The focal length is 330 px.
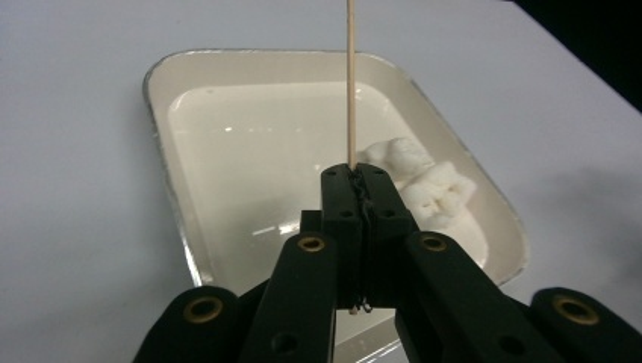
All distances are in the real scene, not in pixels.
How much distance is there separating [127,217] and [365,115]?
13.4 cm

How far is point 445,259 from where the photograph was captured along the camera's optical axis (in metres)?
0.066

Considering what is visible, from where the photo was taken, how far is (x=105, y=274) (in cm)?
10.7

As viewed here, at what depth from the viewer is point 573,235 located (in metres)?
0.199

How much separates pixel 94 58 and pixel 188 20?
62 millimetres

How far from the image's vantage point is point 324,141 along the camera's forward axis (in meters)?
0.172

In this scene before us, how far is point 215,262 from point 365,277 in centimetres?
6.4

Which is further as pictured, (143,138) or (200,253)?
(143,138)

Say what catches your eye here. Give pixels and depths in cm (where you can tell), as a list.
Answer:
- thin wooden skewer (350, 74)
- lumps (424, 185): 15.7 cm
- tray (156, 114): 13.3 cm

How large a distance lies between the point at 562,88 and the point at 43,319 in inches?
16.57

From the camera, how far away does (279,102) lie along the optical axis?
17.7cm

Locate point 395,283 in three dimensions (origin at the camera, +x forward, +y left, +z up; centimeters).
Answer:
(7.6, -1.8, -2.4)

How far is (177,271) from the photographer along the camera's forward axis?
115 millimetres

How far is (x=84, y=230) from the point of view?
0.112 metres

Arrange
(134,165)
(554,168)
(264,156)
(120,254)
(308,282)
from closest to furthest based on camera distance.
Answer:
(308,282) < (120,254) < (134,165) < (264,156) < (554,168)

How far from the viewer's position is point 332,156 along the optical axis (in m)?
0.168

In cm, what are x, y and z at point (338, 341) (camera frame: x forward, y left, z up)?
(11.7, -0.7, -5.7)

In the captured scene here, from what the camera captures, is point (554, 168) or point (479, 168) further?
point (554, 168)
